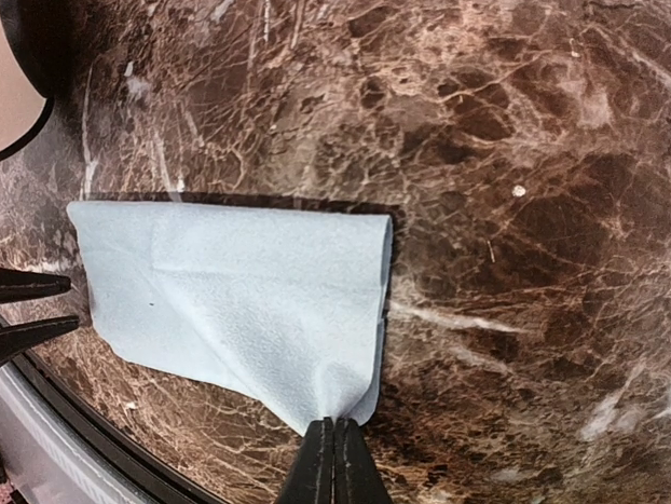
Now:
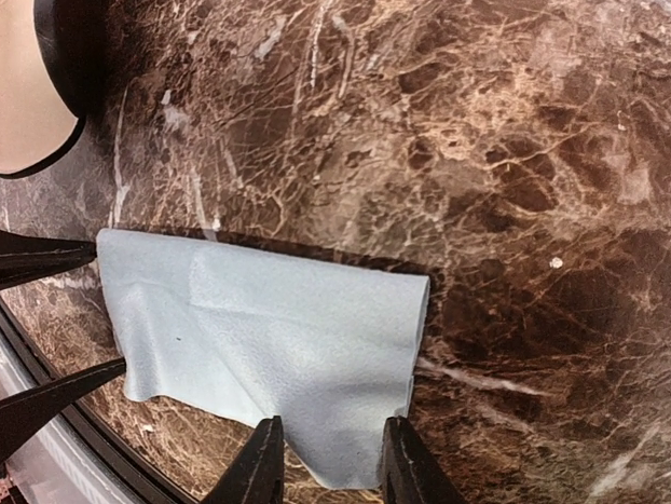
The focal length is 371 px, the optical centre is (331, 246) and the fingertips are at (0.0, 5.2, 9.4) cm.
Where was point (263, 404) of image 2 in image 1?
[232, 364]
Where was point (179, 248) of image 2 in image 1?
[144, 212]
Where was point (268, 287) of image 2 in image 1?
[228, 241]
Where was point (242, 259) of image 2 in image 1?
[203, 215]
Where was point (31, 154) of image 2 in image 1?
[1, 141]
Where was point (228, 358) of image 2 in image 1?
[193, 321]
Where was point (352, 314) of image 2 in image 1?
[313, 260]
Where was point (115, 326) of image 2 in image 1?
[90, 300]
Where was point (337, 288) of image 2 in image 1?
[297, 234]
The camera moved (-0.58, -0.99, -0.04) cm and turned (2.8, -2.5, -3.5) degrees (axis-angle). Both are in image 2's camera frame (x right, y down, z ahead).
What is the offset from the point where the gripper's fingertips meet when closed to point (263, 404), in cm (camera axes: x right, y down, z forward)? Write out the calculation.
Same point in image 1: (232, 364)
Lens distortion: too large to triangulate
Estimated depth ≈ 10.6 cm
Right of the camera ≈ -2.1 cm
Down from the camera ≈ 4.8 cm
Offset = (right, down, depth) − fingertips = (-2.1, 4.8, 10.6) − (0.0, 5.2, 9.4) = (-2.1, -0.4, 1.2) cm
Would closing now pinch that exact spot? maybe
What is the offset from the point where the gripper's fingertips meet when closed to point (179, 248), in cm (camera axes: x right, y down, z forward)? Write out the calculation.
Same point in image 1: (144, 212)
Lens distortion: too large to triangulate
Estimated depth ≈ 11.5 cm
Right of the camera ≈ -5.0 cm
Down from the camera ≈ 0.1 cm
Offset = (right, down, depth) − fingertips = (-5.0, 0.1, 11.5) − (0.0, 5.2, 9.4) = (-5.0, -5.1, 2.1) cm
Would closing now pinch that exact spot? no
